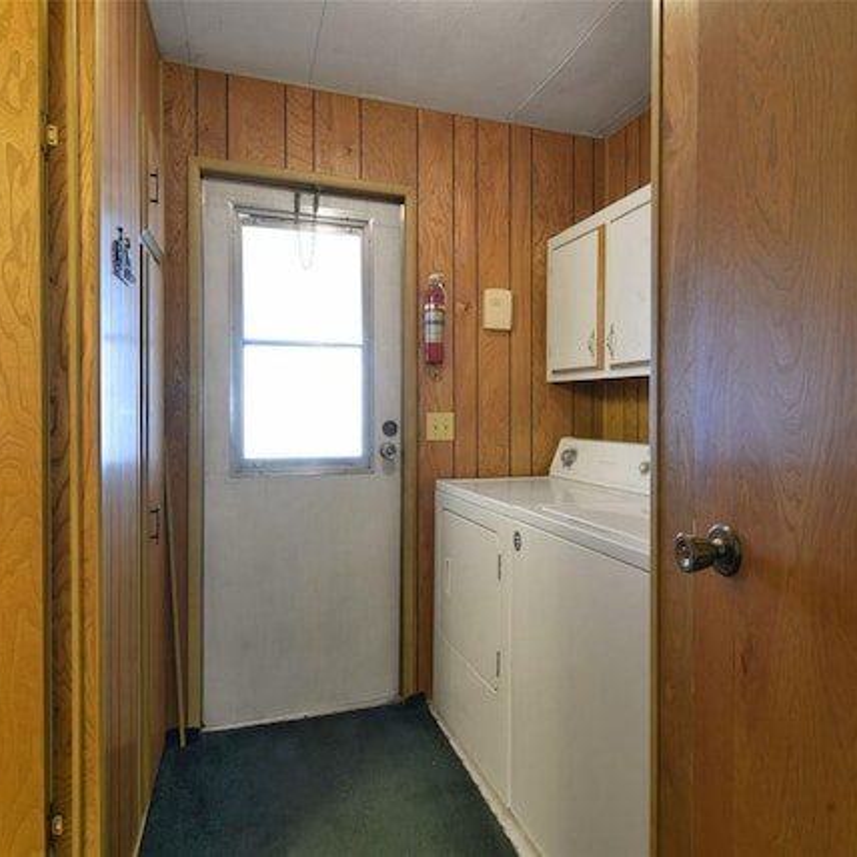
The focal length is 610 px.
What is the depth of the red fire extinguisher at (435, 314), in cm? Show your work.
Edges: (434, 273), (434, 365)
Real size ≈ 37.3 cm
Apparent size = 365 − 273 = 92 px
Depth = focal length × real size ÷ apparent size = 610 × 37.3 ÷ 92 = 247.3 cm
